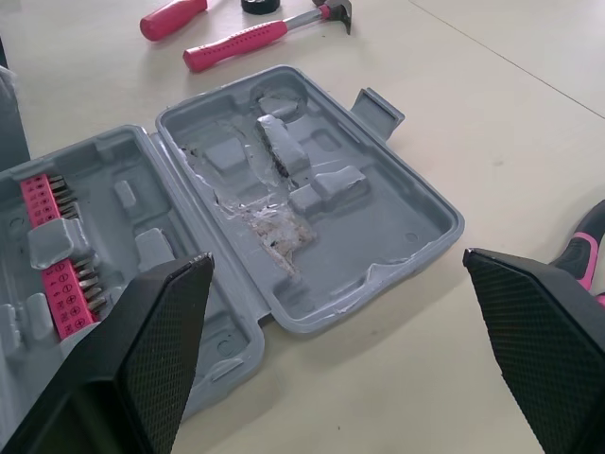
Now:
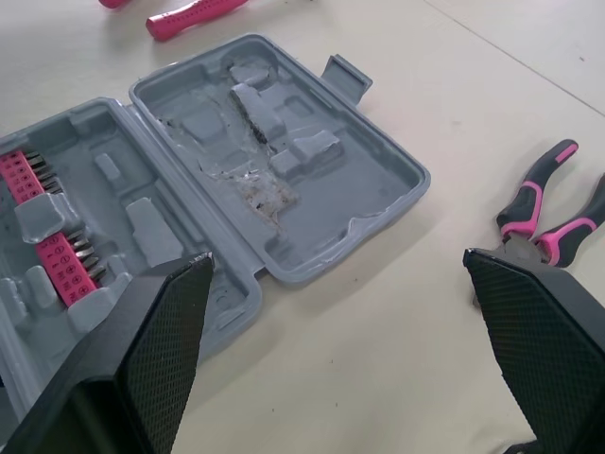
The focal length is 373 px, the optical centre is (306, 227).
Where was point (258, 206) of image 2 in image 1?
[272, 244]
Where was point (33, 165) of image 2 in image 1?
[54, 189]
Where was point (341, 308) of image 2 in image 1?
[354, 366]
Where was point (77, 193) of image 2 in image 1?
[93, 219]
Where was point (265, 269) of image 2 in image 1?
[270, 315]
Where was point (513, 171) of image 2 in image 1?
[562, 221]
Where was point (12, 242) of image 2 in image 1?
[23, 266]
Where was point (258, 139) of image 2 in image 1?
[280, 172]
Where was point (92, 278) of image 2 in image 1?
[91, 310]
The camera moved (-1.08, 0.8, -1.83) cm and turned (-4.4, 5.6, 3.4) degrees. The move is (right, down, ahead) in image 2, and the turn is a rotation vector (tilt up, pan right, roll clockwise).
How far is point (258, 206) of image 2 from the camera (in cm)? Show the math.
In image 1: (272, 244)
Lens distortion: small
Without the rotation = (272, 244) rotated by (4.4, -5.6, -3.4) degrees = (235, 218)
Parallax in x = 235 - 258 = -23 px
Pixels from centre = 235 - 306 = -71 px
Depth = (focal length * move right - pixels from centre * move ahead) / parallax = (373 * (-1.08) - (-71) * (-1.83)) / (-23) = (-402.84 - 129.93) / (-23) = -532.77 / (-23) = 23.2 cm
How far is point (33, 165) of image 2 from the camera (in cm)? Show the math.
In image 1: (54, 189)
Lens distortion: small
Without the rotation = (54, 189) rotated by (4.4, -5.6, -3.4) degrees = (-9, 173)
Parallax in x = -9 - 33 = -42 px
Pixels from centre = -9 - 306 = -315 px
Depth = (focal length * move right - pixels from centre * move ahead) / parallax = (373 * (-1.08) - (-315) * (-1.83)) / (-42) = (-402.84 - 576.45) / (-42) = -979.29 / (-42) = 23.3 cm
